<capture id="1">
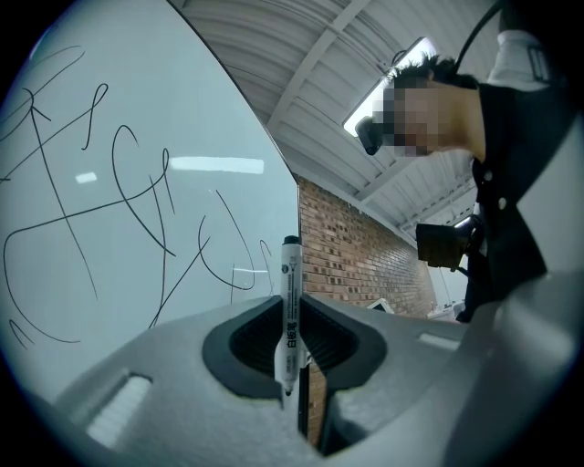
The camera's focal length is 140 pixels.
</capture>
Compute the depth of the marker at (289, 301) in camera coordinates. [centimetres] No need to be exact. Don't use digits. ten centimetres
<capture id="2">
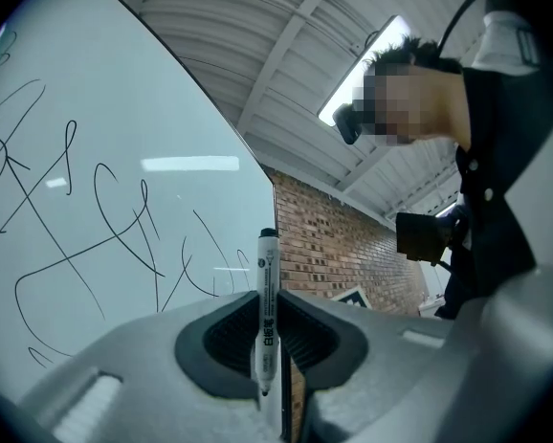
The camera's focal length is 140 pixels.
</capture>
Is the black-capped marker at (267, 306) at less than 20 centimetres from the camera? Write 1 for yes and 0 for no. 1
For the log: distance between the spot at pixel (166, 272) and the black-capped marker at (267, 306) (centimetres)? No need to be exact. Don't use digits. thirteen centimetres
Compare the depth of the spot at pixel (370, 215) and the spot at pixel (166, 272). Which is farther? the spot at pixel (370, 215)
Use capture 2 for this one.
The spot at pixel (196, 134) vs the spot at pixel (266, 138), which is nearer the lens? the spot at pixel (196, 134)
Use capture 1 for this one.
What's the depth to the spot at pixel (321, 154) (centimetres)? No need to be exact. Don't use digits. one hundred sixty-two centimetres
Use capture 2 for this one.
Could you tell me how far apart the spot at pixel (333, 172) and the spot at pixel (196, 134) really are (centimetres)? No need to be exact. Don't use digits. two hundred twelve centimetres
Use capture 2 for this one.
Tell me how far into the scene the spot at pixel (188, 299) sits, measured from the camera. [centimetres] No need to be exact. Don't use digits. fifteen centimetres
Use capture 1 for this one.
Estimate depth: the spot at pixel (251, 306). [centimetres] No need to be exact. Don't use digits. nine centimetres
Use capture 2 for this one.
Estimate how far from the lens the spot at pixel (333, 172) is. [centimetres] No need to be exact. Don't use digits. two hundred four centimetres
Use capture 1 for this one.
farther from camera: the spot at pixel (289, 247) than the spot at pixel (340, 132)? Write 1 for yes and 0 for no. 0
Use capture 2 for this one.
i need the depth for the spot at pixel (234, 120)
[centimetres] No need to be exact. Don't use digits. one hundred thirty-seven centimetres
